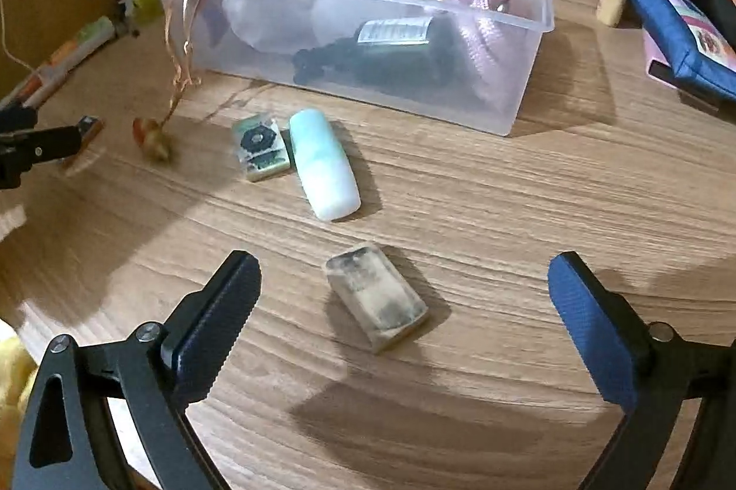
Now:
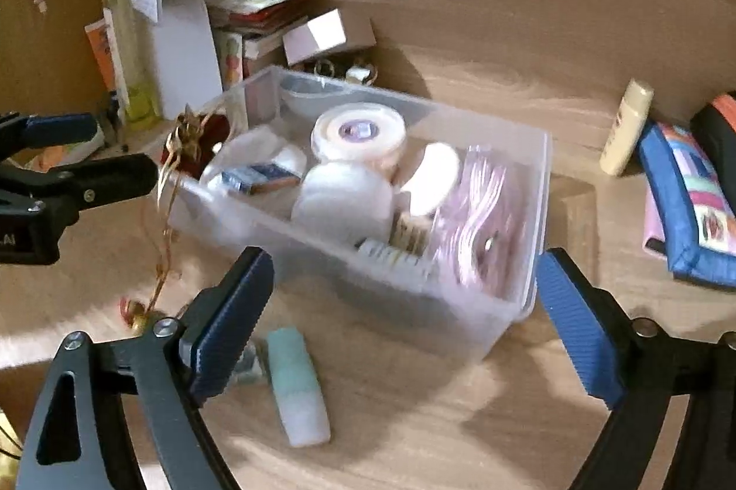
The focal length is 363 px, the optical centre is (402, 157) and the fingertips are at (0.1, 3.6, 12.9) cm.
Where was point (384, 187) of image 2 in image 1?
out of view
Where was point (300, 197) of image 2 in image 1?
out of view
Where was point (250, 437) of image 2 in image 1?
[268, 222]
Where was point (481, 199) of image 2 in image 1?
out of view
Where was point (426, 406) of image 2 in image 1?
[461, 174]
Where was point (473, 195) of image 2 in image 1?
out of view
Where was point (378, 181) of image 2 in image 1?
out of view
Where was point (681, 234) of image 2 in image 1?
[680, 42]
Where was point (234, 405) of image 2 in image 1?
[251, 195]
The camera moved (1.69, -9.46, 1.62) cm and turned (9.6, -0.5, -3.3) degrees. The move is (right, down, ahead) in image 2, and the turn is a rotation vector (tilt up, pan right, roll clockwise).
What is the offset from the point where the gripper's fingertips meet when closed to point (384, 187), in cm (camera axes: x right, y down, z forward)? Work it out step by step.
Same point in image 1: out of view, so can't triangulate
Depth by eye ≈ 22.4 cm
Right of the camera = (x - centre x) · depth / focal length = (384 - 402) · 22.4 / 363 = -1.1 cm
Down from the camera = (y - centre y) · depth / focal length = (187 - 157) · 22.4 / 363 = 1.9 cm
From the fingertips = (right, down, depth) - fingertips = (-1.1, 1.9, 22.4) - (0.1, 3.6, 12.9) = (-1.2, -1.7, 9.5) cm
Between the fingers? no
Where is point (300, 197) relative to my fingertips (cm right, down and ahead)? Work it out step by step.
Same point in image 1: out of view, so can't triangulate
Depth by eye ≈ 21.9 cm
Right of the camera ≈ -6.4 cm
Down from the camera ≈ 2.5 cm
From the fingertips = (right, down, depth) - fingertips = (-6.4, 2.5, 21.9) - (0.1, 3.6, 12.9) = (-6.5, -1.1, 9.0) cm
Between the fingers? no
